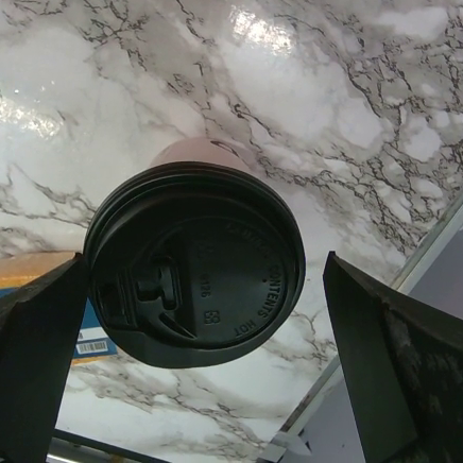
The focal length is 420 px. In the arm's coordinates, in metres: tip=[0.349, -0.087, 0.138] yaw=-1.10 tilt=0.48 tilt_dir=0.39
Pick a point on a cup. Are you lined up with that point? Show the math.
Cup: at (193, 247)
Spot straight below the gripper: (204, 265)
Offset right in the image ≈ -0.004 m
Offset up in the image ≈ 0.010 m
Image right, in the arm's axes = (cos(yaw), sin(yaw)) = (cos(-1.10), sin(-1.10)) = (0.454, -0.891)
Image up, in the arm's axes = (-sin(yaw), cos(yaw)) = (0.891, 0.454)
Move = offset right × image right + offset up × image up = -0.004 × (0.454, -0.891) + 0.010 × (0.891, 0.454) = (0.007, 0.008) m
Target = tip + move = (0.349, -0.087) + (0.007, 0.008) = (0.356, -0.079) m
Length of the move = √(0.007² + 0.008²) = 0.011 m
Lined up (within 0.02 m)? 0.011 < 0.02, so yes
